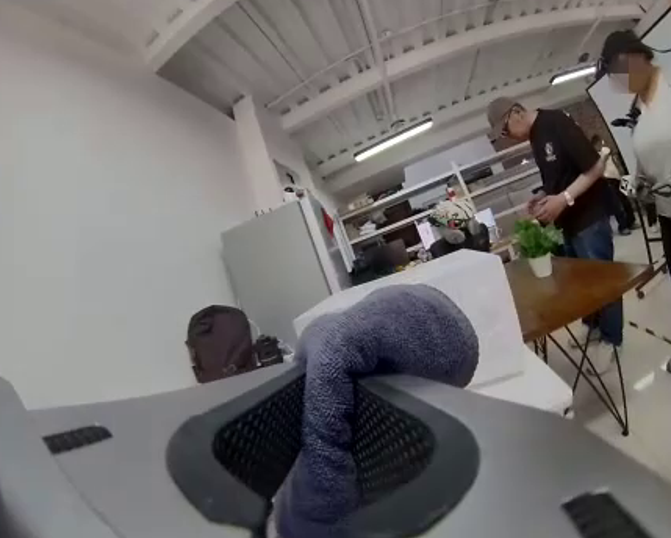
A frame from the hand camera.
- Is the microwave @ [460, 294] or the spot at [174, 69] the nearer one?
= microwave @ [460, 294]
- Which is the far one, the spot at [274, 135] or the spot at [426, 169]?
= spot at [426, 169]
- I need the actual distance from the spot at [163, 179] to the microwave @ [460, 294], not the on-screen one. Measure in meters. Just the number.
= 1.41
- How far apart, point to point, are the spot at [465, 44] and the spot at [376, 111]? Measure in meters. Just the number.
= 1.44
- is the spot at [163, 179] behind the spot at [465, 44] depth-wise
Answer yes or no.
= no
